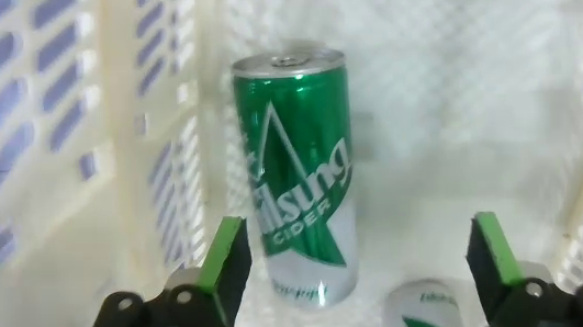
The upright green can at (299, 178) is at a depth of 167 mm.
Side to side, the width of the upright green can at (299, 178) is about 46 mm.
